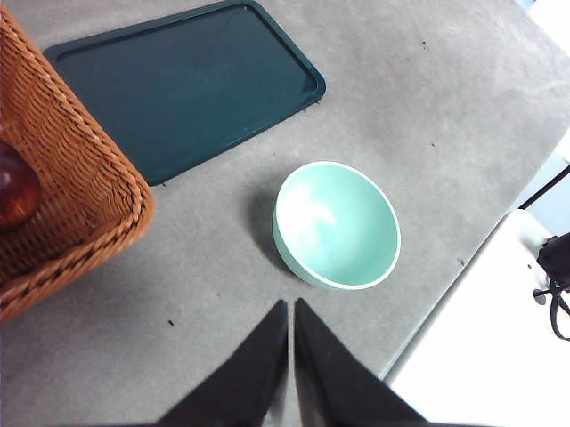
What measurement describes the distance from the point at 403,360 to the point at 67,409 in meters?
0.28

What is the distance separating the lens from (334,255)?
39.7 cm

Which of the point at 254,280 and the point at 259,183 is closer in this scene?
the point at 254,280

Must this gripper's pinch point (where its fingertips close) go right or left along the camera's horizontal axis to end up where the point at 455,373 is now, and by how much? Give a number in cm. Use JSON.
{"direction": "right", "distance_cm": 15.8}

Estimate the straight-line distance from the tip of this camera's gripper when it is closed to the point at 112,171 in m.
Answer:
0.22

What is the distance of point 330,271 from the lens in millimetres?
382

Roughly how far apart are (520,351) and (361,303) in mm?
194

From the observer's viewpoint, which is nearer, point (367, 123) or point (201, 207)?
point (201, 207)

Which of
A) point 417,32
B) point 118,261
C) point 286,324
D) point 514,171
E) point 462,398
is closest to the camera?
point 286,324

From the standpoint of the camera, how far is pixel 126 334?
0.30 m

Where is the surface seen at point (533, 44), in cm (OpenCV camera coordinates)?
(46.4, -32.6, 77.7)

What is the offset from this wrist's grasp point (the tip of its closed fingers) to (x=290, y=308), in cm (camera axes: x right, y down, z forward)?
(-0.2, 5.5, 23.9)

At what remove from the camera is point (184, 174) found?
1.235 ft

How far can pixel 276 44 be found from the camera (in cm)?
49.6

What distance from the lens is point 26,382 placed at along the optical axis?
0.27 meters

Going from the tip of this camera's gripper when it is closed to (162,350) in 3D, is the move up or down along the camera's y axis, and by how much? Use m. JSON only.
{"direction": "down", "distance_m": 0.073}

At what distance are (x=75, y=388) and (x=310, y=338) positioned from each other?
253 mm

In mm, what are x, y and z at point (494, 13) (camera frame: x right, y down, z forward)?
(384, -379, 768)

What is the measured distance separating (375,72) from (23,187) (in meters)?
0.45

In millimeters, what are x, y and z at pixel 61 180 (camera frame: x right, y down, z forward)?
(-181, -27, 321)

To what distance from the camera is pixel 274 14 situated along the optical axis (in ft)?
1.71

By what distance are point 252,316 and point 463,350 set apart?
22.2 centimetres

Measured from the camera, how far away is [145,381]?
11.59 inches

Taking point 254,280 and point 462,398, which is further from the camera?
point 462,398

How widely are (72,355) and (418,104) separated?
0.49 m

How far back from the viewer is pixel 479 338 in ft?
1.39

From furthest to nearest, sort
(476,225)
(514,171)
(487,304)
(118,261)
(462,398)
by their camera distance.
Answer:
(514,171) > (476,225) > (487,304) > (462,398) > (118,261)
